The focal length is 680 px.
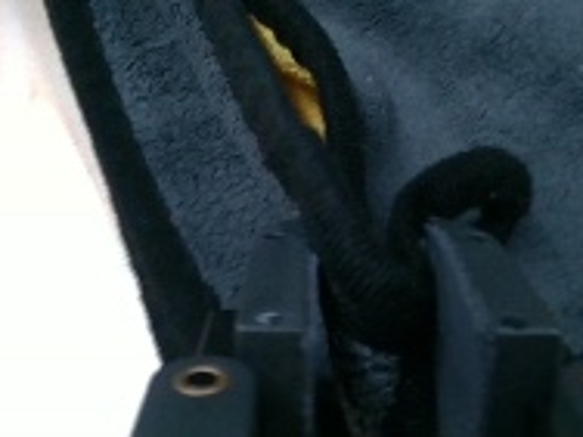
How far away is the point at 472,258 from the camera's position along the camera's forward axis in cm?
8.5

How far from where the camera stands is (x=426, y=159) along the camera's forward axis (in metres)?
0.145

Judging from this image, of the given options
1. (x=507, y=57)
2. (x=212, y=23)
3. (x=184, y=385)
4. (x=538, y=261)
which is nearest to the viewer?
(x=184, y=385)

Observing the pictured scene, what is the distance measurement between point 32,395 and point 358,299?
0.083 meters

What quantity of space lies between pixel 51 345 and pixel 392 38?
111 millimetres

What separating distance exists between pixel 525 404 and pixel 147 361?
0.268 ft

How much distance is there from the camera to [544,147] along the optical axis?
144 millimetres

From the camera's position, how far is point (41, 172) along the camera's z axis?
0.561 ft

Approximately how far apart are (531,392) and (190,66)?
0.129 m

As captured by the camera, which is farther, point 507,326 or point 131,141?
point 131,141

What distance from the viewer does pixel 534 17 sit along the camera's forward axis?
0.164 meters

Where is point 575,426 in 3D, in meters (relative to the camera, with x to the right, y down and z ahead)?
(0.027, 0.020, 0.064)

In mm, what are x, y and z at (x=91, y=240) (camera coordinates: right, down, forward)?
(-46, 5, 157)

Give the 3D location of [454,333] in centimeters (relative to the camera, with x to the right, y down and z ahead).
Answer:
(2.0, 1.4, 8.0)

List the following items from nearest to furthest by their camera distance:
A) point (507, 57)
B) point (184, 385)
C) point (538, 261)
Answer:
1. point (184, 385)
2. point (538, 261)
3. point (507, 57)

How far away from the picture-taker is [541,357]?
0.230 feet

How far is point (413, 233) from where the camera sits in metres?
0.097

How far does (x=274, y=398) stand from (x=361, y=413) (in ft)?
0.069

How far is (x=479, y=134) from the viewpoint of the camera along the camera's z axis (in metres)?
0.153

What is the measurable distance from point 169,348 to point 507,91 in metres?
0.099

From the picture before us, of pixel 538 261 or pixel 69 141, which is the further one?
pixel 69 141

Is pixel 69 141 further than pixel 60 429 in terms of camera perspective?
Yes

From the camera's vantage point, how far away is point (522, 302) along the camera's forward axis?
75mm
